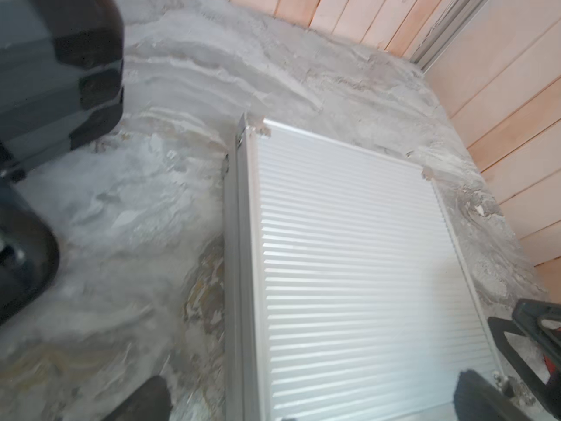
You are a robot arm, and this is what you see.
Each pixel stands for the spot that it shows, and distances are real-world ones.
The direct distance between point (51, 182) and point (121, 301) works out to 8.7 cm.
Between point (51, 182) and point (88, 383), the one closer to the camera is point (88, 383).
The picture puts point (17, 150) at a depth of 18.0 cm.
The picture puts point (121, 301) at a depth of 19.3 cm.
